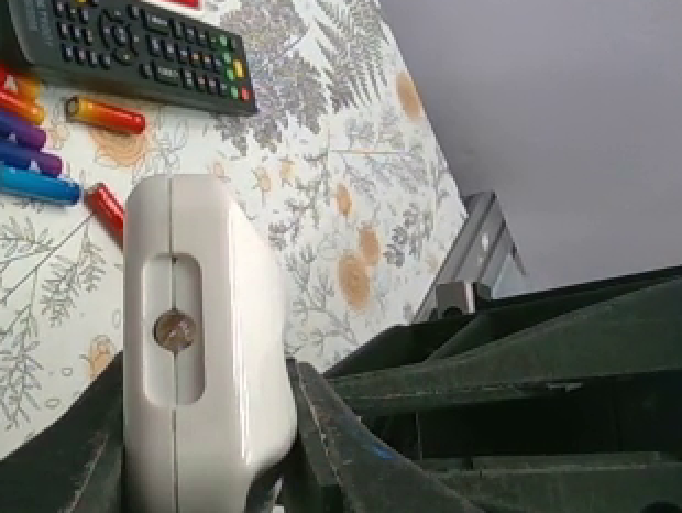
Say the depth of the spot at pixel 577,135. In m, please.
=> It's 0.772m away.
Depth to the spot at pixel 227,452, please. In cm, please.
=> It's 9.7cm away.
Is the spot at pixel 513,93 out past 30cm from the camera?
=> yep
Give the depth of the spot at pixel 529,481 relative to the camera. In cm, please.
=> 17.3cm or so.
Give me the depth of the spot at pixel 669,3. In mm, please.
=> It's about 701mm away.
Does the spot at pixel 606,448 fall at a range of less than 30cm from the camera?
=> yep
